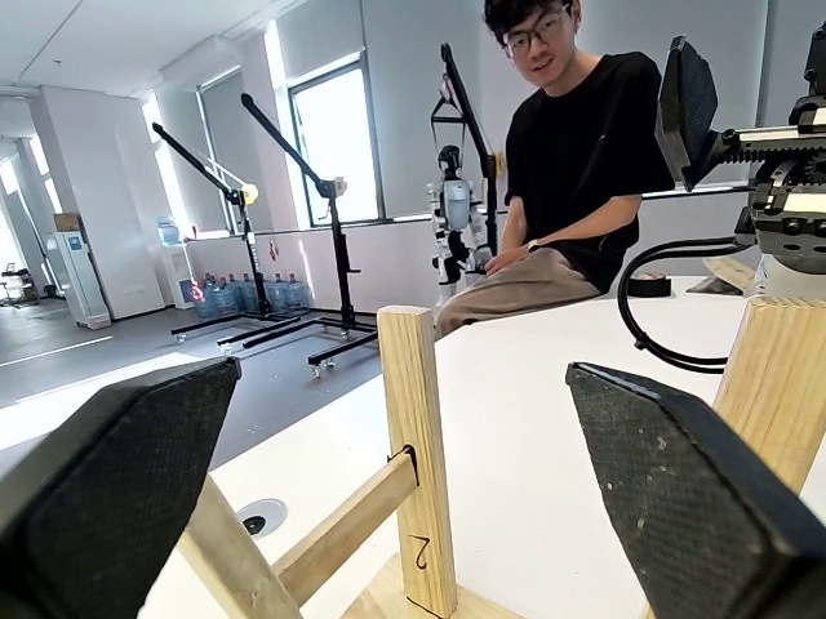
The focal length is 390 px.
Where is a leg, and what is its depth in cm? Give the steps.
Position in the image: (540, 283)
Edges: (445, 305), (576, 270)
Apparent size = sqrt((576 - 445)^2 + (305 - 270)^2) = 136 px
Actual size: about 35.5 cm
Distance = focal length * actual size / apparent size = 390 * 35.5 / 136 = 101.8 cm
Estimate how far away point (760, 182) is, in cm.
19.3
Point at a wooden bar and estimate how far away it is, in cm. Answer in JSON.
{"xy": [429, 499], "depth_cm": 23.4}
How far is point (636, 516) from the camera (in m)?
0.068
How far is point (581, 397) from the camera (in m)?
0.093
